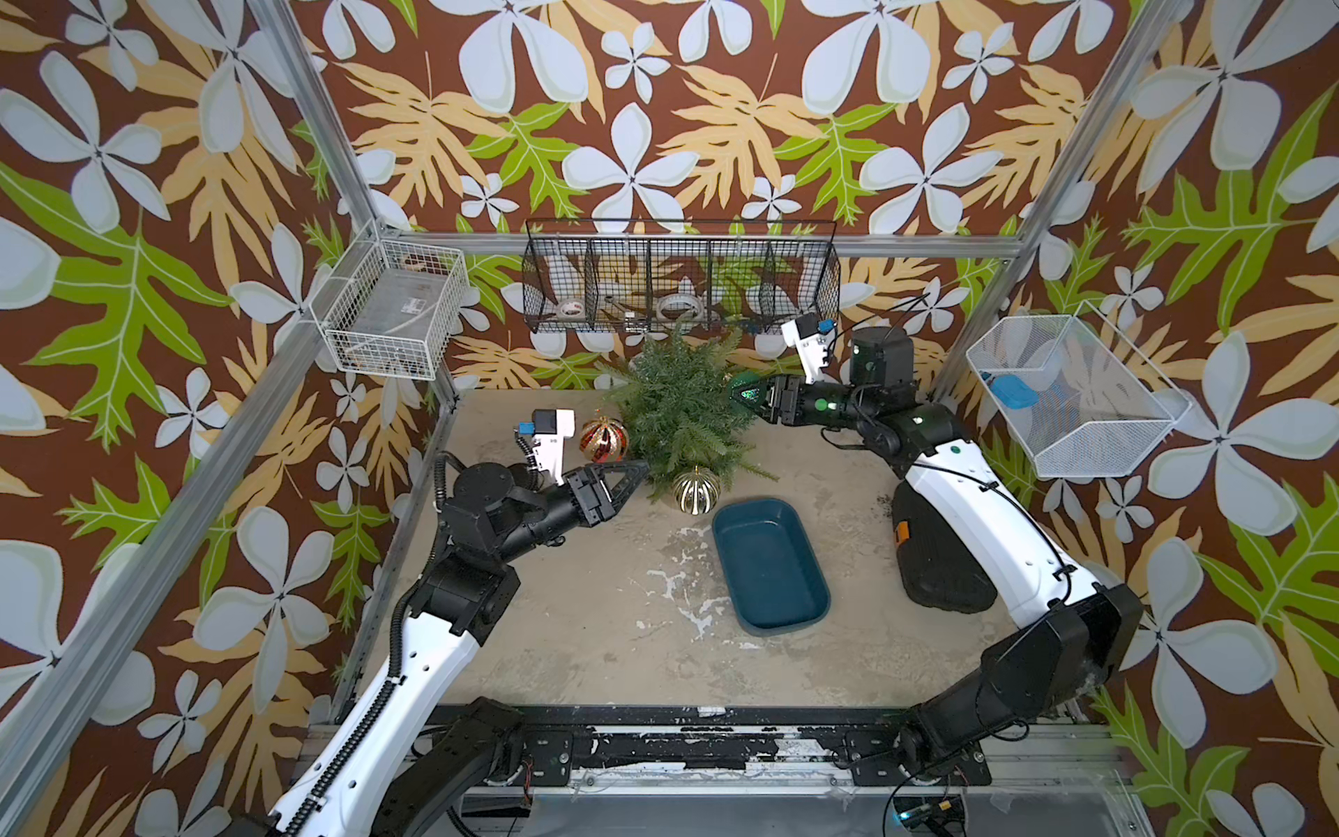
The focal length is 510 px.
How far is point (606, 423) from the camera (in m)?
0.751
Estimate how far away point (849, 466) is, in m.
1.105
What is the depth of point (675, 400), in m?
0.784
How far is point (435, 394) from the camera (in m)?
1.229
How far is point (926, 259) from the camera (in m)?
0.998
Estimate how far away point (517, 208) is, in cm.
91.5
